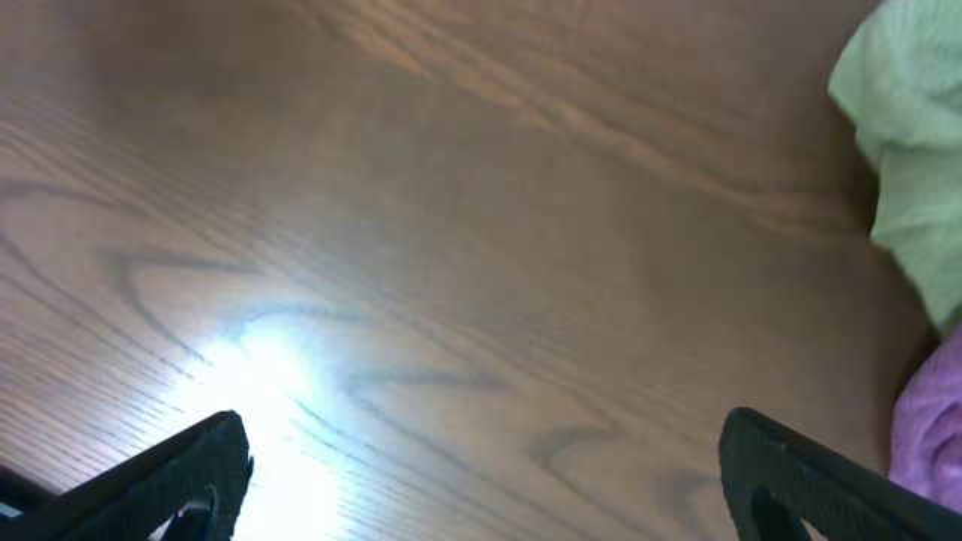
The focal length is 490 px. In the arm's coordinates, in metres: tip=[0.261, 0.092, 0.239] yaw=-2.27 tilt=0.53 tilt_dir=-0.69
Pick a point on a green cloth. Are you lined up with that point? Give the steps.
Green cloth: at (896, 77)
Going straight down, the gripper lands at: (480, 353)
Gap right in the picture ≈ 0.265 m
Gap up in the picture ≈ 0.177 m
Picture right, in the arm's axes = (cos(yaw), sin(yaw)) = (cos(-2.27), sin(-2.27)) = (-0.644, -0.765)
Picture up, in the arm's axes = (-sin(yaw), cos(yaw)) = (0.765, -0.644)
Move = gap right × picture right + gap up × picture up = 0.265 × (-0.644, -0.765) + 0.177 × (0.765, -0.644) = (-0.035, -0.317) m
New position = tip + move = (0.261, 0.092) + (-0.035, -0.317) = (0.226, -0.225) m
Distance to move = √((-0.035)² + (-0.317)²) = 0.319 m
Lined up (within 0.02 m)? 0.319 ≥ 0.02, so no
